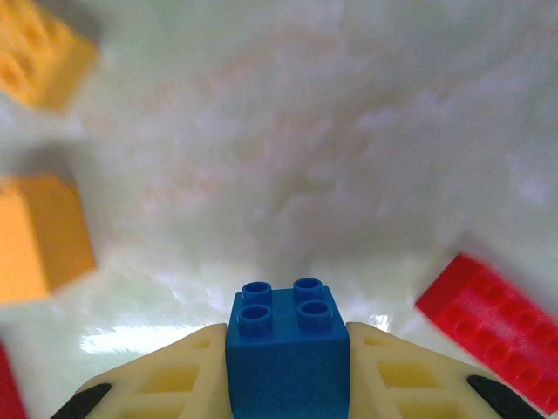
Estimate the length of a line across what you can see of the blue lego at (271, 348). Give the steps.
Real span ≈ 2.8 cm
Edges: (226, 348), (349, 348)
Span in the image = 349 − 226 = 123 px
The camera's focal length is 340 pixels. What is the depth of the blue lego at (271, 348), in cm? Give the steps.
Depth = focal length × real span ÷ span in the image = 340 × 2.8 ÷ 123 = 7.7 cm
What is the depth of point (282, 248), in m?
0.146
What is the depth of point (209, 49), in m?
0.137
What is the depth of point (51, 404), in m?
0.155
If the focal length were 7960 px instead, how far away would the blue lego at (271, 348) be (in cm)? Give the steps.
Depth = focal length × real span ÷ span in the image = 7960 × 2.8 ÷ 123 = 181.2 cm
